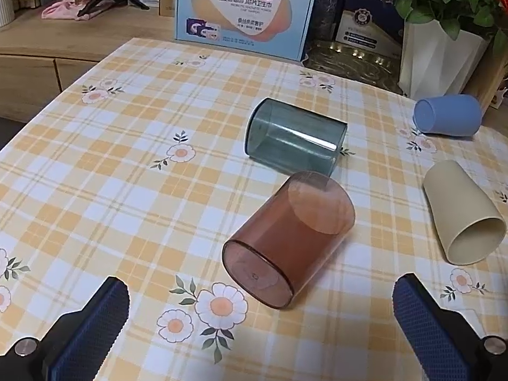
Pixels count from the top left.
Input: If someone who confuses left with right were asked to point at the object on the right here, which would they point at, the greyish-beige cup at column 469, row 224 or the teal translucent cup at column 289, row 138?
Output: the teal translucent cup
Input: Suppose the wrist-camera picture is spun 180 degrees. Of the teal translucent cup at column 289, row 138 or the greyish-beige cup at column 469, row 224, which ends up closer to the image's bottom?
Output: the teal translucent cup
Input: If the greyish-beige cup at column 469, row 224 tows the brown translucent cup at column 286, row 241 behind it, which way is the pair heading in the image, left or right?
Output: right
